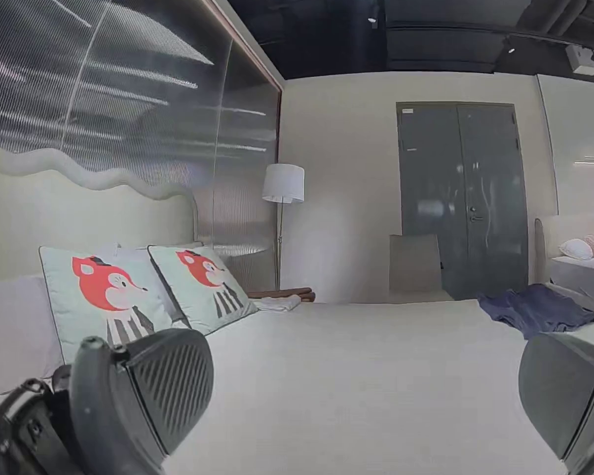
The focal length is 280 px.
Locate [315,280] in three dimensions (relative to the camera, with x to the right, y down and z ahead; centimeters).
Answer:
(18.6, 46.8, 305.7)

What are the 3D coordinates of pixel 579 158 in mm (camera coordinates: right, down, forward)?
(3276, -859, 2021)

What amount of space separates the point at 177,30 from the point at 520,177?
3.499 metres

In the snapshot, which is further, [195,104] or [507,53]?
[507,53]

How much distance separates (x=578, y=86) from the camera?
6.295 ft

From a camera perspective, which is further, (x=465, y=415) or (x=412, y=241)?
(x=412, y=241)

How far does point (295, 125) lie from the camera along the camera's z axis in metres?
3.163

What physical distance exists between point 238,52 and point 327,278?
95.90 inches

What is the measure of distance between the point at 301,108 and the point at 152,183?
228.0 centimetres

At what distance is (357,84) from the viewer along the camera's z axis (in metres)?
2.922

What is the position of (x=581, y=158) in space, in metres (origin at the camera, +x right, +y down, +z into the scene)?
(3.309, -0.867, 2.010)

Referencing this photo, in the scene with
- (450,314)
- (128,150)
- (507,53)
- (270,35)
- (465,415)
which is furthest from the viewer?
(270,35)

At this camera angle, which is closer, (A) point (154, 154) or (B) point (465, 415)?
(B) point (465, 415)

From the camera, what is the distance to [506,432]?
32.1 cm

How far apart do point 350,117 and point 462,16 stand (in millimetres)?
1650

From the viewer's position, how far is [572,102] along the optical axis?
1987 millimetres

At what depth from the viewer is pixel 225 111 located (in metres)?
2.138

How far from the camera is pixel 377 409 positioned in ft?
1.655

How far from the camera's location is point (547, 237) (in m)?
2.084

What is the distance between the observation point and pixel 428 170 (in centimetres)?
270.4

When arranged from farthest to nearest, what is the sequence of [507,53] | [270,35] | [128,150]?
[270,35] > [507,53] > [128,150]

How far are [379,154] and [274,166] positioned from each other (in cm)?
124.2

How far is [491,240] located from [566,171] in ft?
4.324
